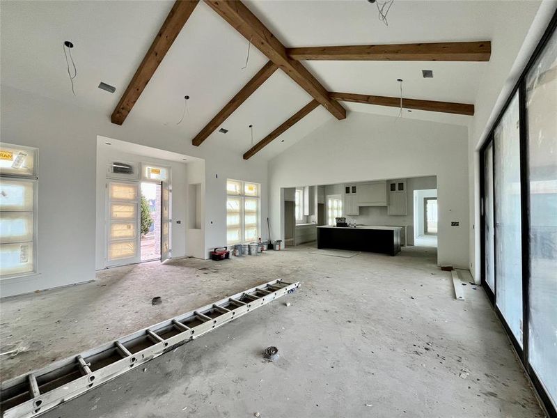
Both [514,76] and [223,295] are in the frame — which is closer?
[514,76]

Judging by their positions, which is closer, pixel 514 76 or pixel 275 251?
pixel 514 76

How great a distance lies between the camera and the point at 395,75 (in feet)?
14.2

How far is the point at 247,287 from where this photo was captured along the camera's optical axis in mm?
4211

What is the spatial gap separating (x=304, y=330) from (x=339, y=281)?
83.2 inches

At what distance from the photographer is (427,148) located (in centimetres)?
587

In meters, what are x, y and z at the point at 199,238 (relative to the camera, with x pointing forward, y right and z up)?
(6.99, -2.38, -0.89)

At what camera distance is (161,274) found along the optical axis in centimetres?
520

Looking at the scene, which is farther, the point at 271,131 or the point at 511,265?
the point at 271,131

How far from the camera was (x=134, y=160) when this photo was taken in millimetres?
6227

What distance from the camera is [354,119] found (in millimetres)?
7102

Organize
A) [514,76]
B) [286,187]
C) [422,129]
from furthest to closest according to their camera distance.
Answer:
[286,187], [422,129], [514,76]

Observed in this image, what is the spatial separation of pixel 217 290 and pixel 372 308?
8.17ft

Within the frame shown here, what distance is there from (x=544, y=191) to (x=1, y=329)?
5557 millimetres

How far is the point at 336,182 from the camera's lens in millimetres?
7500

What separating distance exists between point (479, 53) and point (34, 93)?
6841 mm

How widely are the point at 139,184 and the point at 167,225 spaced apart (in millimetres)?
1345

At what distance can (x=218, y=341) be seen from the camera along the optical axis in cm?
246

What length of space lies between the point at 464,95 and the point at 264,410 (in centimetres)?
551

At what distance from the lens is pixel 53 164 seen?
4242mm

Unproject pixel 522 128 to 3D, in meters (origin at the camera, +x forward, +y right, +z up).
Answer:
(1.96, 2.06, 0.68)

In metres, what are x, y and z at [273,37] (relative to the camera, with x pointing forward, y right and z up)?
(4.09, -0.09, 3.03)

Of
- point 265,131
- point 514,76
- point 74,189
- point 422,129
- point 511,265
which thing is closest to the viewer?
point 514,76
